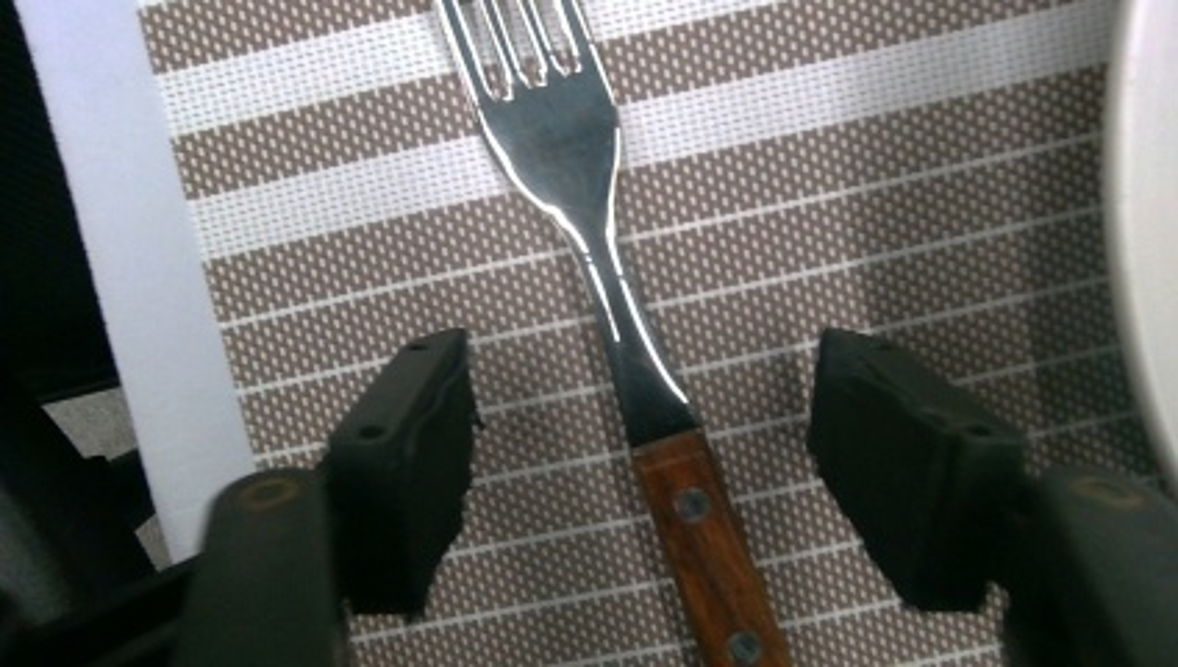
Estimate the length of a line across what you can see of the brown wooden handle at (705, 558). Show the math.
True size ≈ 1.3 cm
Edges: (674, 570), (744, 545)
Size in the image = √((744 - 674)² + (570 - 545)²) = 74 px
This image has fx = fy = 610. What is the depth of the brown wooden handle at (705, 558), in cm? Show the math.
Distance = focal length · true size / size in the image = 610 · 1.3 / 74 = 10.7 cm
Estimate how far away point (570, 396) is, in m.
0.112
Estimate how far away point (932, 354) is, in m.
0.111
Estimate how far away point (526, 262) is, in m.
0.110
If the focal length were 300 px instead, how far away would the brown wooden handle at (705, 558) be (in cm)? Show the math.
Distance = focal length · true size / size in the image = 300 · 1.3 / 74 = 5.3 cm
